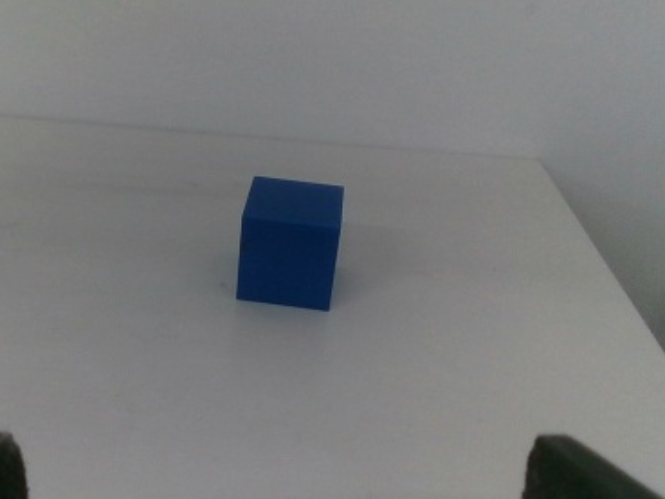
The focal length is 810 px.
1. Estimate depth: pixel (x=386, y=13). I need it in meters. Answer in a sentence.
The camera is separated from pixel (x=386, y=13) by 0.615 meters.
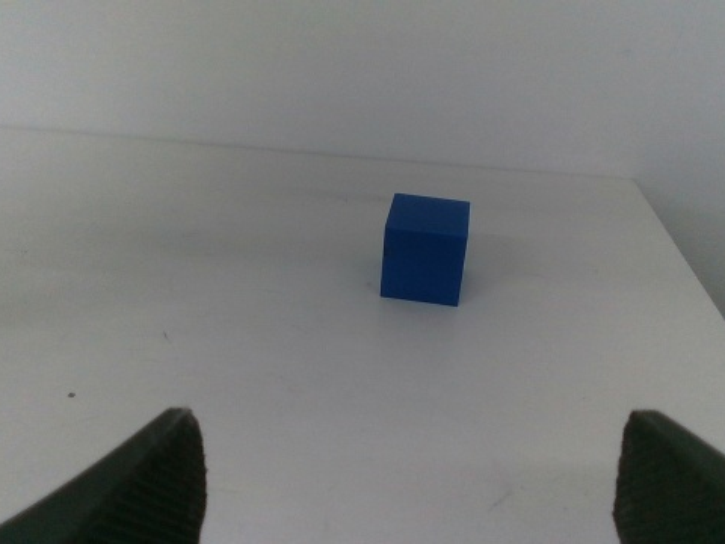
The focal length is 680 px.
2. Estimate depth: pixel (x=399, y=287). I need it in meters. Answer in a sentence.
The camera is separated from pixel (x=399, y=287) by 0.439 meters.
